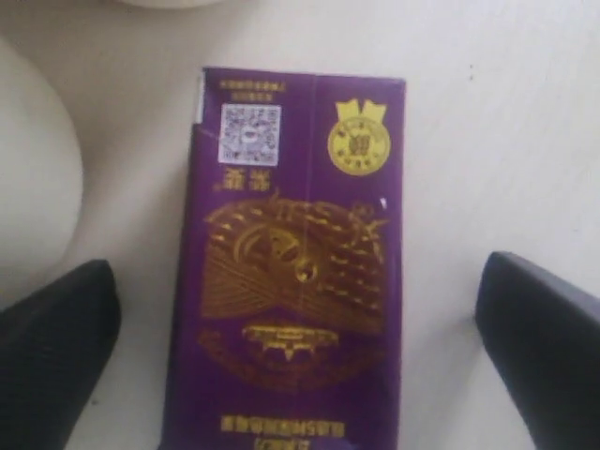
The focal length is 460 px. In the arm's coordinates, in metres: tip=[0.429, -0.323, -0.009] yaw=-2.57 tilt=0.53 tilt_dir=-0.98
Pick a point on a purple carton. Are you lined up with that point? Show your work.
Purple carton: at (295, 253)
Going straight down, the gripper lands at: (304, 327)
Error right in the image ≈ -0.002 m
Error up in the image ≈ 0.017 m
Image right, in the arm's axes = (cos(yaw), sin(yaw)) = (cos(-2.57), sin(-2.57)) = (-0.841, -0.541)
Image up, in the arm's axes = (-sin(yaw), cos(yaw)) = (0.541, -0.841)
Move = error right × image right + error up × image up = -0.002 × (-0.841, -0.541) + 0.017 × (0.541, -0.841) = (0.011, -0.013) m
New position = tip + move = (0.429, -0.323) + (0.011, -0.013) = (0.440, -0.336) m
Length of the move = √(0.011² + (-0.013)²) = 0.017 m
Lined up (within 0.02 m)? 0.017 < 0.02, so yes
